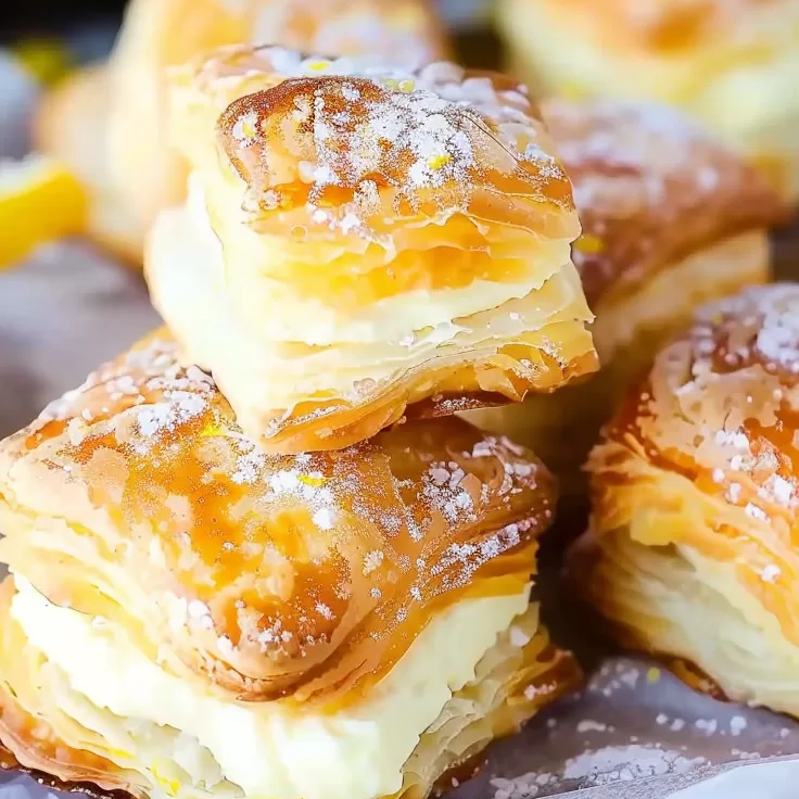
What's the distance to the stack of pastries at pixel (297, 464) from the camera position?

The stack of pastries at pixel (297, 464) sits about 25.7cm away.

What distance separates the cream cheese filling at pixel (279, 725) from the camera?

Maybe 24.9cm.

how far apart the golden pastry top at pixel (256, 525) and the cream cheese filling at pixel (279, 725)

Close to 2.2cm.

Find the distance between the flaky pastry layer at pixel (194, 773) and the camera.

Roughly 25.4cm.

